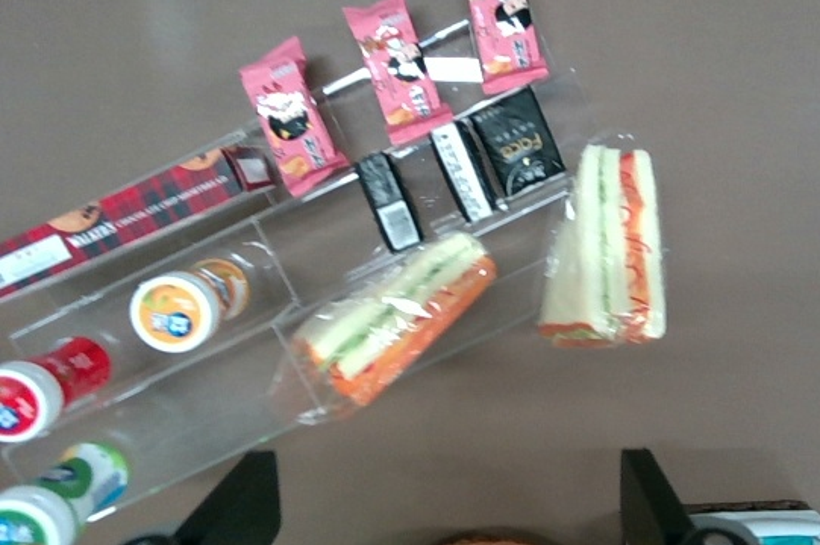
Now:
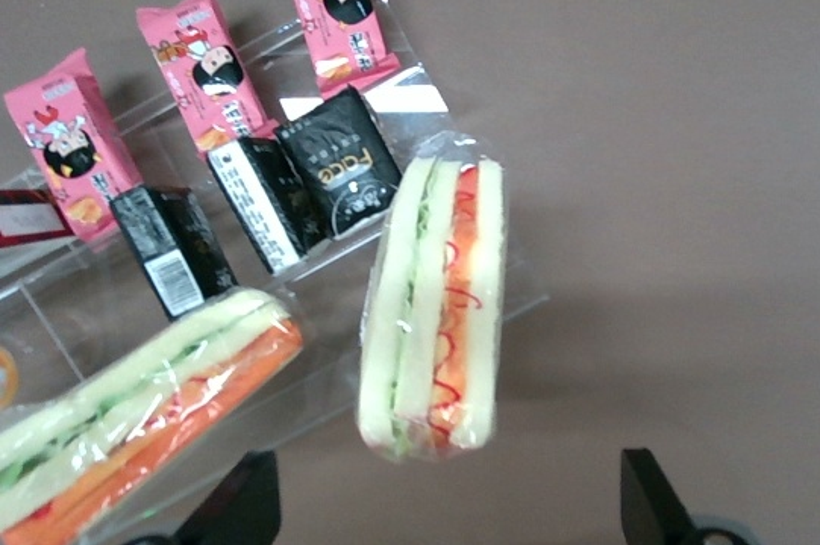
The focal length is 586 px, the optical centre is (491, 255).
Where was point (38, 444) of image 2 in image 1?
[363, 324]
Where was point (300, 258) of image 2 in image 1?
[492, 212]
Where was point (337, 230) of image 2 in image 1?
[510, 193]
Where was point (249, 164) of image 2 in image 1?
[461, 141]
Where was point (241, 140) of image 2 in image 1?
[456, 122]
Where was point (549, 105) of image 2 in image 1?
[648, 101]
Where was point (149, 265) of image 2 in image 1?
[381, 211]
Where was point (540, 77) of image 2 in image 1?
[643, 79]
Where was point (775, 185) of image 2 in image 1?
[819, 176]
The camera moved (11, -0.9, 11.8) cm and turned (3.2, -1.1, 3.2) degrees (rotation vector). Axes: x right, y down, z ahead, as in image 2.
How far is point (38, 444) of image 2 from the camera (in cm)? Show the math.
In image 1: (363, 324)
Lens distortion: small
Without the rotation = (363, 324) rotated by (-3.2, 1.1, -3.2) degrees = (379, 364)
Parallax in x = 379 - 38 = 341 px
Pixels from centre = 379 - 491 = -112 px
Depth = (focal length * move right - pixels from centre * move ahead) / parallax = (586 * 11 - (-112) * 11.8) / 341 = (6446 - (-1321.6)) / 341 = 7767.6 / 341 = 22.8 cm
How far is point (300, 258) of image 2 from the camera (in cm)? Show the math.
In image 1: (492, 212)
Lens distortion: small
Without the rotation = (492, 212) rotated by (-3.2, 1.1, -3.2) degrees = (502, 244)
Parallax in x = 502 - 300 = 202 px
Pixels from centre = 502 - 491 = 11 px
Depth = (focal length * move right - pixels from centre * move ahead) / parallax = (586 * 11 - 11 * 11.8) / 202 = (6446 - 129.8) / 202 = 6316.2 / 202 = 31.3 cm
